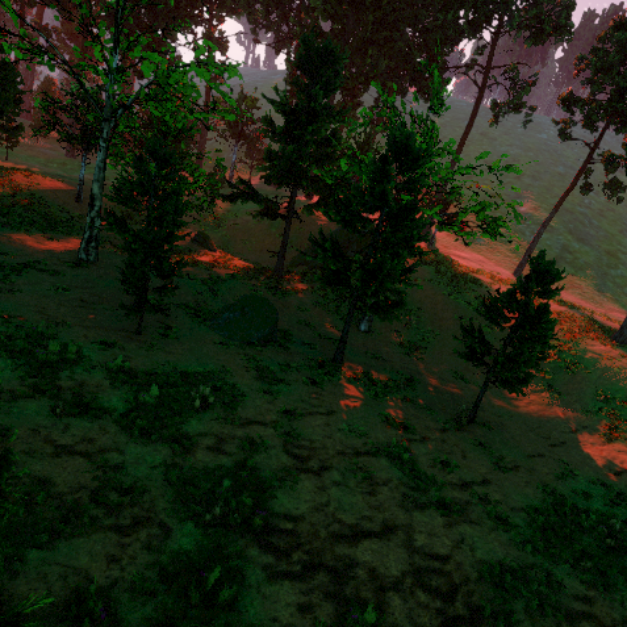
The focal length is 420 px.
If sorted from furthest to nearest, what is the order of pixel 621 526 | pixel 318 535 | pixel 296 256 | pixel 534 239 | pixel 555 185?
pixel 555 185 > pixel 534 239 > pixel 296 256 > pixel 621 526 > pixel 318 535

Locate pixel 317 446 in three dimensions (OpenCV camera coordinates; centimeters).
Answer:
(12, 348, 1062)

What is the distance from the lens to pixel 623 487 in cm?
1244

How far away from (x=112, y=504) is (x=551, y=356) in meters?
20.5

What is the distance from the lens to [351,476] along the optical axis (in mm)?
9718

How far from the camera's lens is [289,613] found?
594 centimetres

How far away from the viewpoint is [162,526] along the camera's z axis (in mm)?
7004

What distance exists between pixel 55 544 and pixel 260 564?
3131mm

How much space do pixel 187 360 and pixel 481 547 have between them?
9.78 meters

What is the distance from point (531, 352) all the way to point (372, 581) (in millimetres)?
9293

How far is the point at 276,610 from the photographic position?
594cm

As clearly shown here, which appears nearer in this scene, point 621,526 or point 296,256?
point 621,526

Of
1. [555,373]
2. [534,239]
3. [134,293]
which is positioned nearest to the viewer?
[134,293]

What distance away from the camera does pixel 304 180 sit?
23961mm

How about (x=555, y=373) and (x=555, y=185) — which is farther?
(x=555, y=185)

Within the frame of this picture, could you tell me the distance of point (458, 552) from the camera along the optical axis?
26.4 feet

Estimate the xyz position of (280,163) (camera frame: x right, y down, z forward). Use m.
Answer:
(-1.75, -8.13, 24.35)

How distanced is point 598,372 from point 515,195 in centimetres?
4779

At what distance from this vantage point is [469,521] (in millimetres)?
9176

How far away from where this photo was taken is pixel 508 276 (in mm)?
35657

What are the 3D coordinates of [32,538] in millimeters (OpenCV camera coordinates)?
(-4207, 3392, 6166)

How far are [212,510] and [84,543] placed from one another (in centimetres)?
198

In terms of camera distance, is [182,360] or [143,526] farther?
[182,360]
